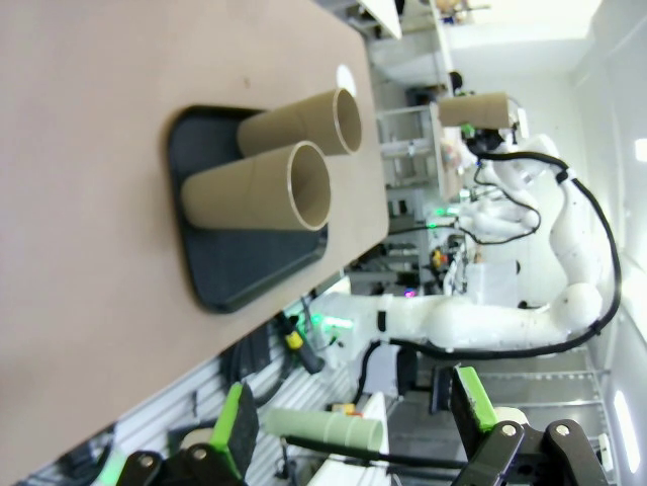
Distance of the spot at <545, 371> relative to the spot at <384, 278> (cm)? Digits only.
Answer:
277
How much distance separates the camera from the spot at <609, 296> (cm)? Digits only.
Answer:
323
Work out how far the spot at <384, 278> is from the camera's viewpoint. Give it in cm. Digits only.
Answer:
266
